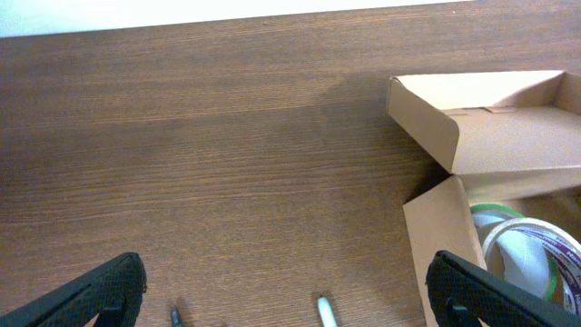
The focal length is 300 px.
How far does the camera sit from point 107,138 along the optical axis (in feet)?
1.086

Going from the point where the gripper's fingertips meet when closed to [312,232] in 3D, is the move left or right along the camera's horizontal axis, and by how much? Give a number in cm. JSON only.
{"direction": "right", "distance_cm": 2.2}

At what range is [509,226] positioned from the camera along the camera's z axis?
22.7cm

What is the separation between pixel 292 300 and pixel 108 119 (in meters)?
0.286

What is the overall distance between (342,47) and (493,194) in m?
0.245

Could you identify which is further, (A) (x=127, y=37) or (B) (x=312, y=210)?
(A) (x=127, y=37)

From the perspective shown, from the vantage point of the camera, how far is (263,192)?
1.020ft

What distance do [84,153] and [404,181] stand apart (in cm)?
35.2

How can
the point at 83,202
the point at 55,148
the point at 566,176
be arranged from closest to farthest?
the point at 566,176 → the point at 83,202 → the point at 55,148

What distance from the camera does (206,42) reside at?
384mm

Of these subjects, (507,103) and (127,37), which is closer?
(507,103)

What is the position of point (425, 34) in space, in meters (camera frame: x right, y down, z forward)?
(0.180, -0.174, 0.394)

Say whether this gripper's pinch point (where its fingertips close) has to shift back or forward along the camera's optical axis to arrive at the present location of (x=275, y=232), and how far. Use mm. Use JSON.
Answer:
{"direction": "forward", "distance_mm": 200}

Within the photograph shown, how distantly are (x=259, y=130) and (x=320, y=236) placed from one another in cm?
13.6

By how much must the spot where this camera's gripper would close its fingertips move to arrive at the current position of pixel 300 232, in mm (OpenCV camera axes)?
(10, 35, 200)

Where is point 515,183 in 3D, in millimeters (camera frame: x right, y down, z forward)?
(192, 17, 251)

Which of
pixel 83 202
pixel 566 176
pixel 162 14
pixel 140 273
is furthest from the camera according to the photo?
pixel 162 14

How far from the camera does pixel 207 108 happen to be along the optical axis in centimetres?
34.7

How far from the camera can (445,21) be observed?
404mm

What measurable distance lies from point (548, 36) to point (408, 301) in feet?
1.326

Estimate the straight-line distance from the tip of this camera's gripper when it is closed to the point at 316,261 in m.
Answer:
0.201

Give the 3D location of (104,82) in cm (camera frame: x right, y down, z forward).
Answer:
(-22.9, -10.1, 35.9)

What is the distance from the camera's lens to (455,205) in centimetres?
21.9

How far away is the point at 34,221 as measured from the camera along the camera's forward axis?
0.296 m

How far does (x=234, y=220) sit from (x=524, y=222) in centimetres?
24.9

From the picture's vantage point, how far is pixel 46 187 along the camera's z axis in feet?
1.012

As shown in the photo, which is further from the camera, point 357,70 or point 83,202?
point 357,70
